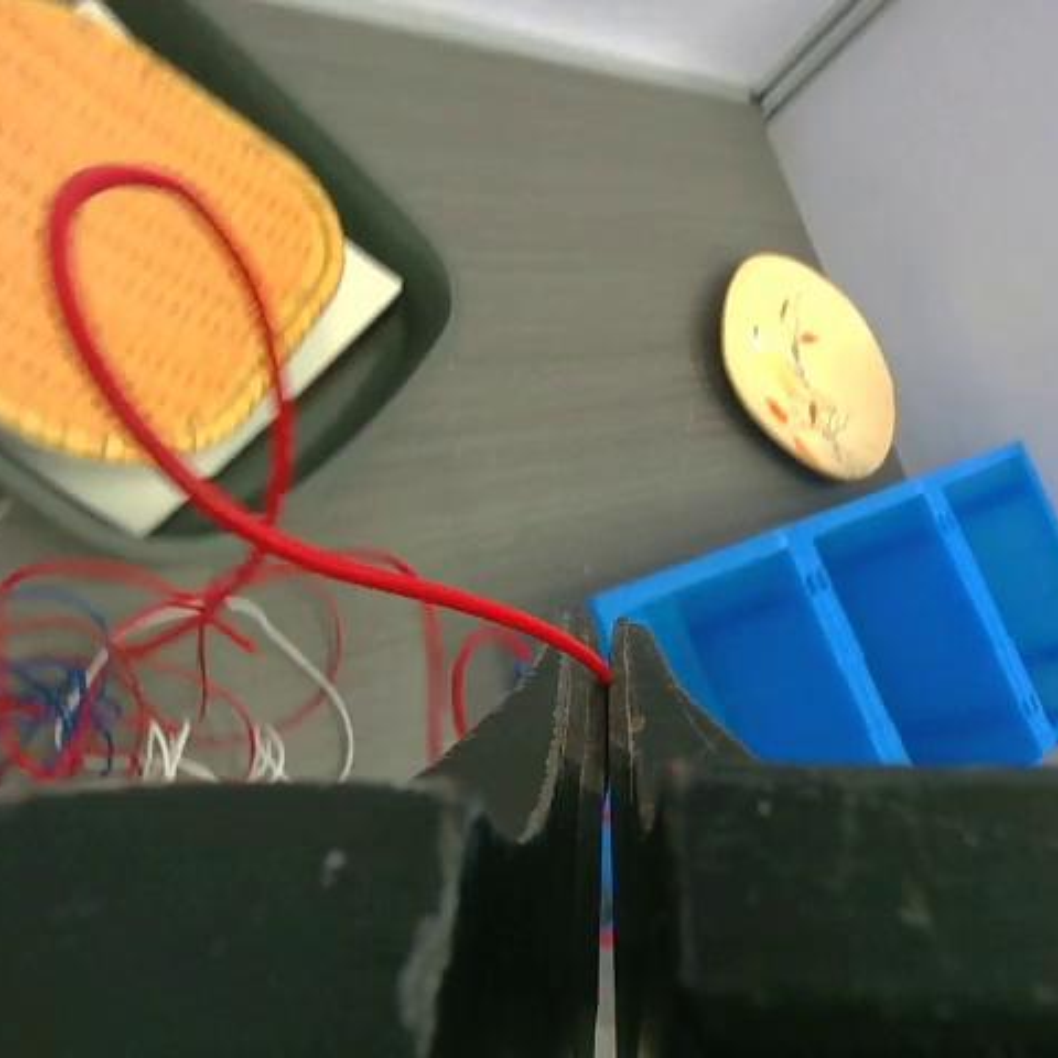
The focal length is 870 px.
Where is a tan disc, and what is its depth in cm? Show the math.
Position in the image: (803, 358)
Endpoints: (730, 288), (889, 447)
Size in pixels = sqrt((889 - 730)**2 + (447 - 288)**2) = 225 px
Actual size ~ 19.1 cm
Depth = focal length * actual size / size in pixels = 870 * 19.1 / 225 = 73.9 cm
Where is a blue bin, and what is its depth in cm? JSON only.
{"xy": [920, 622], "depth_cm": 61.2}
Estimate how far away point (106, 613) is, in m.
0.387
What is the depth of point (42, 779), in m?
0.353
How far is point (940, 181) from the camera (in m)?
0.767
